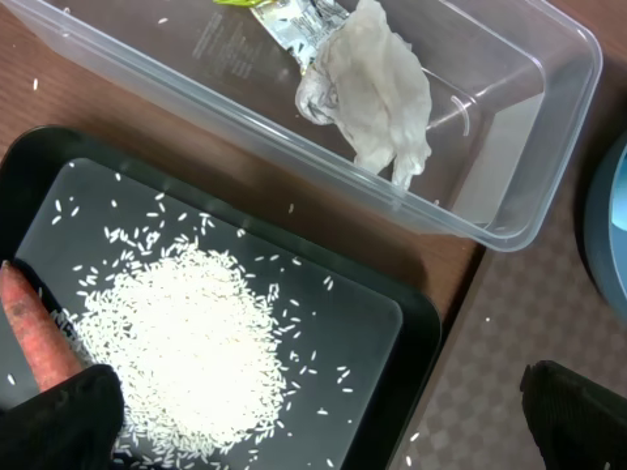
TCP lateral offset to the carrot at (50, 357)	15.4 cm left
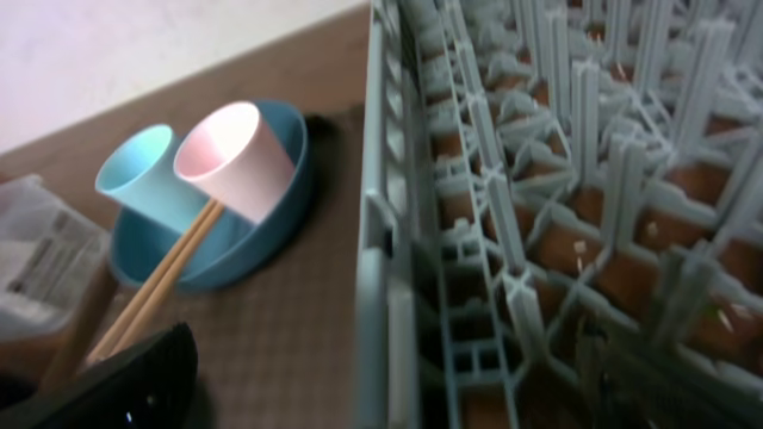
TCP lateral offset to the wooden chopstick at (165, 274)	15.1 cm left
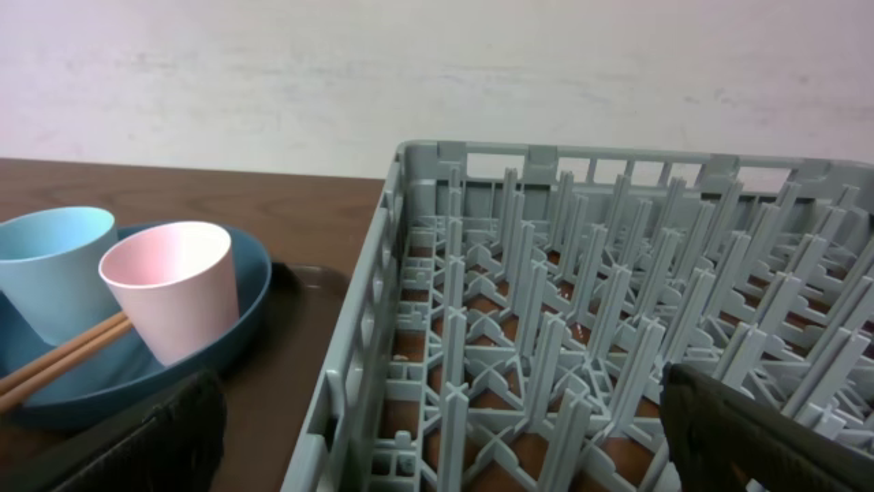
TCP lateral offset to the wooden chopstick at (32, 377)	21.8 cm left
